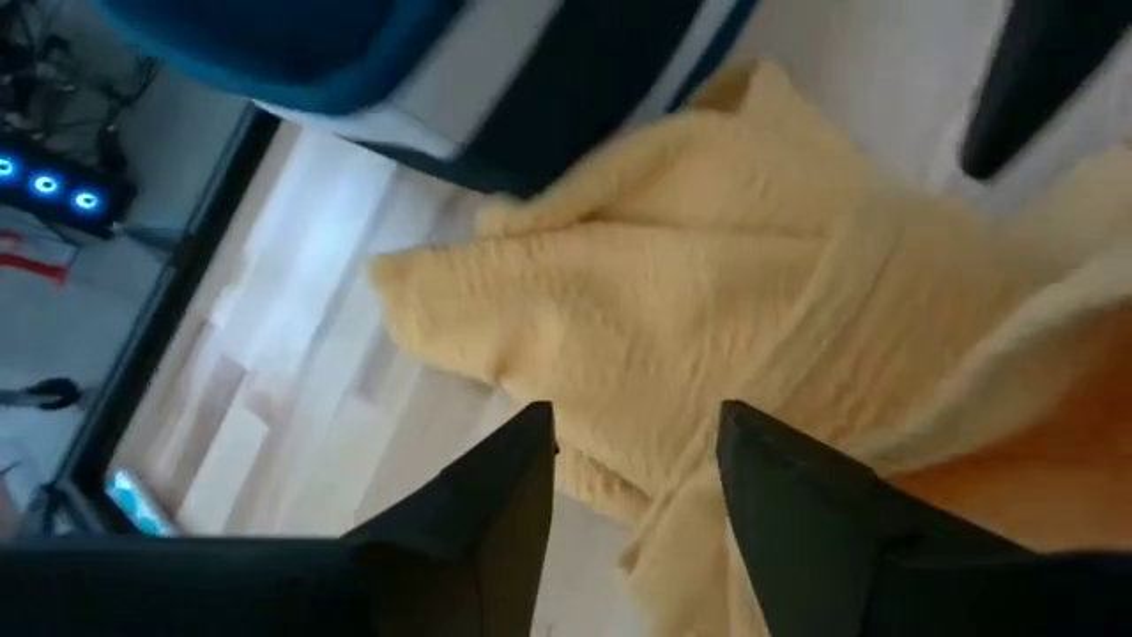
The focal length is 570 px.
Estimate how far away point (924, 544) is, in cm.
5.5
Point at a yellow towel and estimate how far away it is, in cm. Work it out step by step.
Pixel: (726, 268)
Edge pixels: (640, 133), (898, 469)
Size in pixels = sqrt((898 - 640)^2 + (469 - 133)^2) = 424 px
Real size: about 13.6 cm
Distance = focal length * real size / size in pixels = 570 * 13.6 / 424 = 18.3 cm
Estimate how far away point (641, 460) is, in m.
0.188
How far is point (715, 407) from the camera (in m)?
0.185
